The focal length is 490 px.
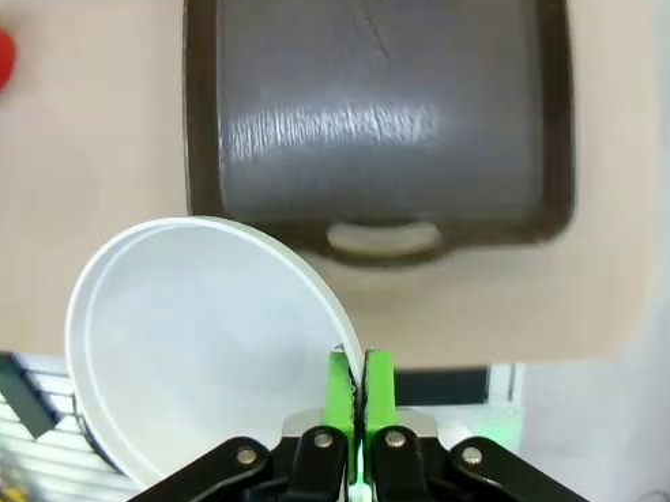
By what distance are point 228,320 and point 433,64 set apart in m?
0.267

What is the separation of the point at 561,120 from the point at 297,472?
0.339 meters

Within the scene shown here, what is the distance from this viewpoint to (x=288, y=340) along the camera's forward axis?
172 mm

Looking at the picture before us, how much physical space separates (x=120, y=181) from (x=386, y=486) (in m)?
0.358

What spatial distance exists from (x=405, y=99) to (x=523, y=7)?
126 millimetres

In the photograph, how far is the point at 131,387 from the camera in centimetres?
17.9

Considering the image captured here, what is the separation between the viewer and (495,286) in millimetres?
383

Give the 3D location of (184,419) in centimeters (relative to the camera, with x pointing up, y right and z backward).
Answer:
(-6.7, -6.0, -18.4)

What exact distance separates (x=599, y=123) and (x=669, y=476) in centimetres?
177.1

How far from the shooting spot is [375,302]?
38.7 centimetres

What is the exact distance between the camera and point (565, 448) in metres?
1.398

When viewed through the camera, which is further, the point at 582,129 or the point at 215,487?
the point at 582,129

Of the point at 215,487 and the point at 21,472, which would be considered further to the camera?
the point at 21,472

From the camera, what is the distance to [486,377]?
0.540m

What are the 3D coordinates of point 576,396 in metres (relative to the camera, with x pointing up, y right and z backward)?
(-0.454, 0.742, -1.358)

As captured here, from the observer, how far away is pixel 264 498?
0.095 m

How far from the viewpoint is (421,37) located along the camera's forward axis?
34.7 cm

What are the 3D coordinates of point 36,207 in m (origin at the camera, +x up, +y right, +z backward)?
(0.038, -0.265, -0.383)

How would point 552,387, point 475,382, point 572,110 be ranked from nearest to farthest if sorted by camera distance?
point 572,110, point 475,382, point 552,387

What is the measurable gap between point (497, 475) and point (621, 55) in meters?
0.390

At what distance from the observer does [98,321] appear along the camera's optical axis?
17.2 cm

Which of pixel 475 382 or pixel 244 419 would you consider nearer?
pixel 244 419

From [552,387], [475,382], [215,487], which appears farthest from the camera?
[552,387]
